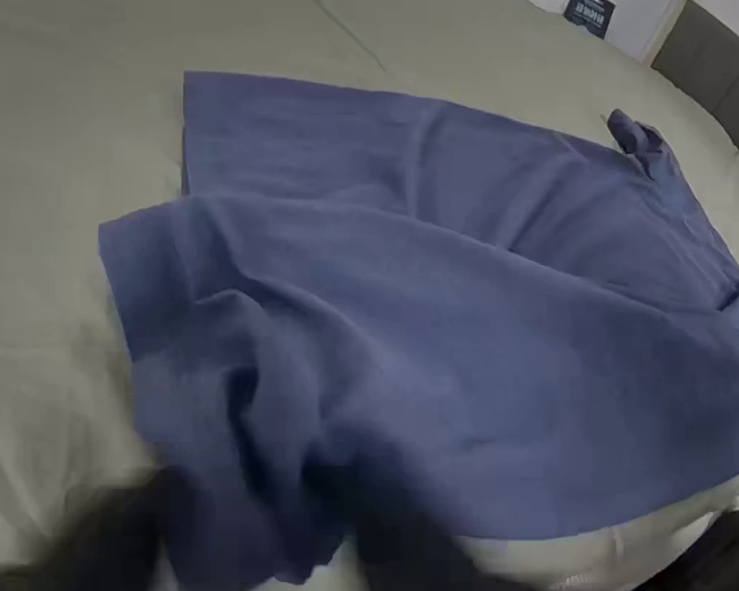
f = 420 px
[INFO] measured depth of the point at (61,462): 4.6in.
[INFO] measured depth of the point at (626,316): 9.1in.
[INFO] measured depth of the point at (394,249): 8.2in.
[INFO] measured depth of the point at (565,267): 10.1in.
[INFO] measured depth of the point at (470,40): 18.3in.
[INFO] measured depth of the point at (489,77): 15.9in.
